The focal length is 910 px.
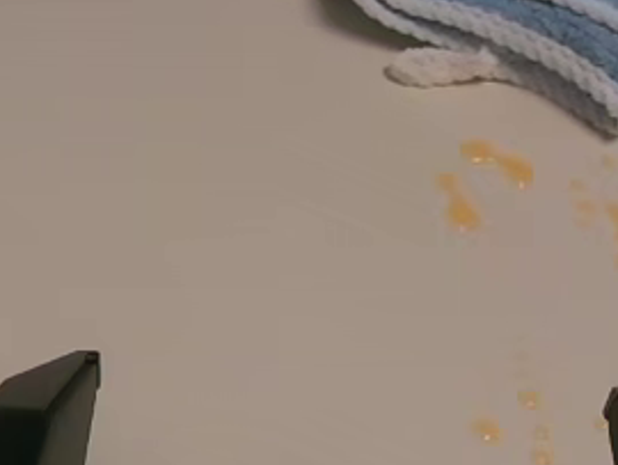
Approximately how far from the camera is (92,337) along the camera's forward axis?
27.0 cm

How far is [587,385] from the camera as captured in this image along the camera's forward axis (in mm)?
282

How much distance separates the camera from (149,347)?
0.271 metres

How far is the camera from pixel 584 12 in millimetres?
359
